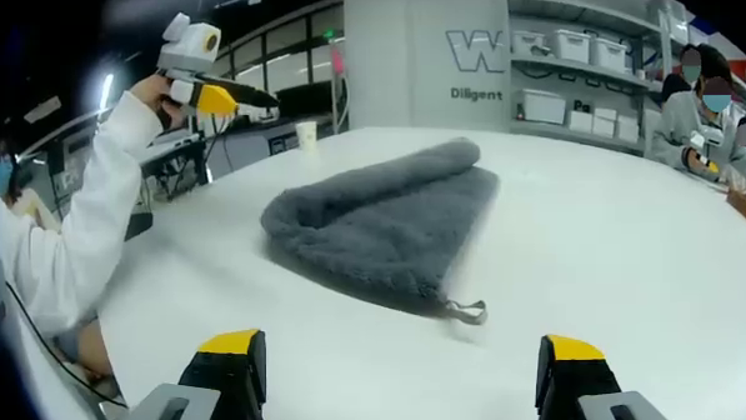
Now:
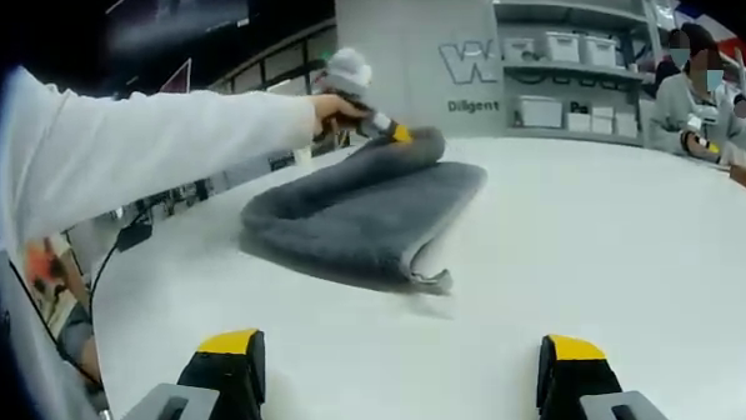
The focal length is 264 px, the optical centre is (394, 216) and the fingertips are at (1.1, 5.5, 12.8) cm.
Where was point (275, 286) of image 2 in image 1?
[304, 301]
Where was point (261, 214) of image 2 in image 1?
[283, 219]
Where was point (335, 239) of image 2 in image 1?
[364, 255]
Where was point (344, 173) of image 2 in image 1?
[369, 181]
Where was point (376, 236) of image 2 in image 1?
[407, 256]
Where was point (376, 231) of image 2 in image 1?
[406, 249]
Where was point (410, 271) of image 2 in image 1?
[447, 298]
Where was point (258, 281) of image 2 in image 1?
[285, 294]
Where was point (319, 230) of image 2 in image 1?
[346, 243]
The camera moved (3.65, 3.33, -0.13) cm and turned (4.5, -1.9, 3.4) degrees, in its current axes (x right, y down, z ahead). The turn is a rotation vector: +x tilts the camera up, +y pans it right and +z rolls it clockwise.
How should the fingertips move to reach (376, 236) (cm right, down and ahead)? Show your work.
In image 1: (407, 256)
Lens distortion: small
Corrected for the turn = (407, 256) rotated by (-4.5, 1.9, -3.4) degrees = (419, 276)
Shift in x = 419 - 376 = 43 px
Pixels from centre = 419 - 394 = 25 px
Depth = (focal length * move right - pixels from centre * move ahead) / shift = (264 * 3.65 - 25 * (-0.13)) / 43 = (963.6 - (-3.25)) / 43 = 966.85 / 43 = 22.5 cm
Right of the camera = (x - centre x) * depth / focal length = (376 - 394) * 22.5 / 264 = -1.5 cm
Down from the camera = (y - centre y) * depth / focal length = (236 - 216) * 22.5 / 264 = 1.7 cm
Offset = (right, down, depth) - fingertips = (-1.5, 1.7, 22.5) - (1.1, 5.5, 12.8) = (-2.6, -3.8, 9.7) cm
Between the fingers? no
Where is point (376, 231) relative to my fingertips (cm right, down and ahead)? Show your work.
In image 1: (406, 249)
Lens distortion: small
Corrected for the turn = (406, 249) rotated by (-4.5, 1.9, -3.4) degrees = (418, 269)
Shift in x = 418 - 376 = 42 px
Pixels from centre = 418 - 394 = 24 px
Depth = (focal length * move right - pixels from centre * move ahead) / shift = (264 * 3.65 - 24 * (-0.13)) / 42 = (963.6 - (-3.12)) / 42 = 966.72 / 42 = 23.0 cm
Right of the camera = (x - centre x) * depth / focal length = (376 - 394) * 23.0 / 264 = -1.6 cm
Down from the camera = (y - centre y) * depth / focal length = (231 - 216) * 23.0 / 264 = 1.3 cm
Offset = (right, down, depth) - fingertips = (-1.6, 1.3, 23.0) - (1.1, 5.5, 12.8) = (-2.7, -4.2, 10.2) cm
Between the fingers? no
